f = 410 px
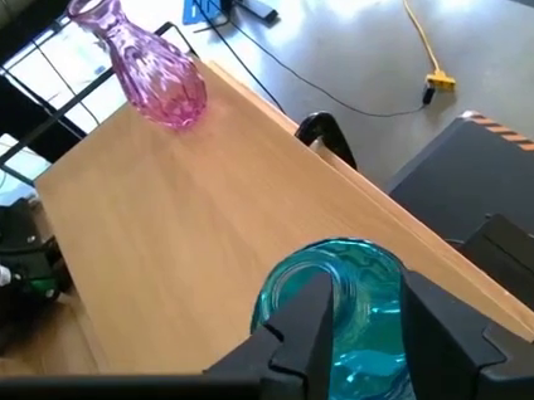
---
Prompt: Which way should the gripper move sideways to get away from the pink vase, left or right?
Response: right

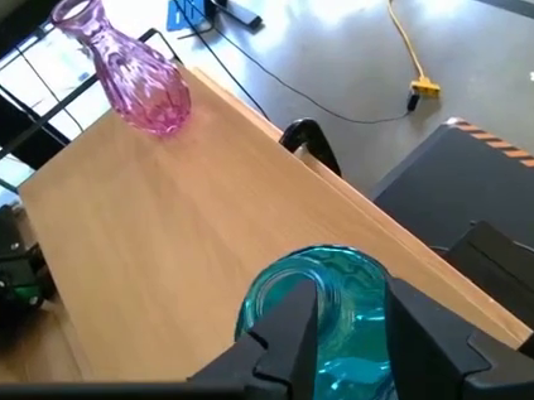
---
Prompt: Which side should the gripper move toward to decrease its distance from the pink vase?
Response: left

